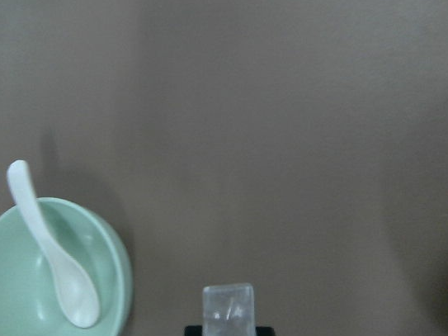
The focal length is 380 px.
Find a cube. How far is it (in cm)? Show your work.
Location: (228, 308)
Endpoints: (203, 312), (254, 312)
Apparent size = 254 - 203 = 51 px
Real size: about 1.9 cm
Distance from the camera = focal length * real size / apparent size = 380 * 1.9 / 51 = 14.2 cm
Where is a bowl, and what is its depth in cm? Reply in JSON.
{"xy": [6, 276], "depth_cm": 31.6}
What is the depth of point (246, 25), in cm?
32.9
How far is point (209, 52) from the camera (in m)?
0.335
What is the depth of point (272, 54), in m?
0.319
